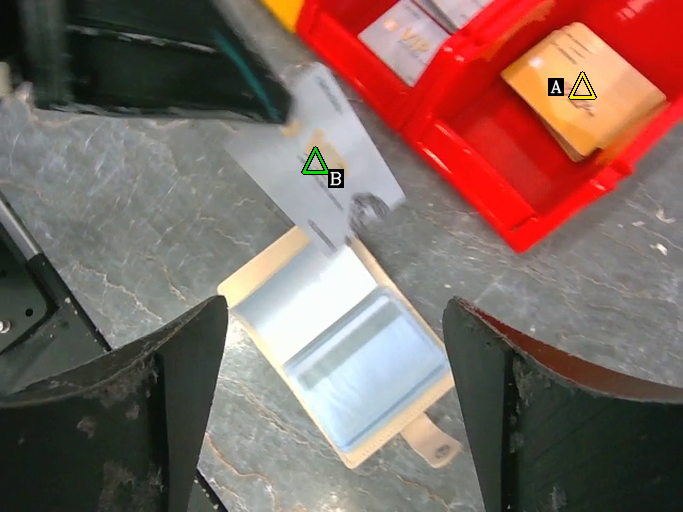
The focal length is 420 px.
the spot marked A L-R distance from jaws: Right 0.18 m.
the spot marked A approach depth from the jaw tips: 0.20 m.
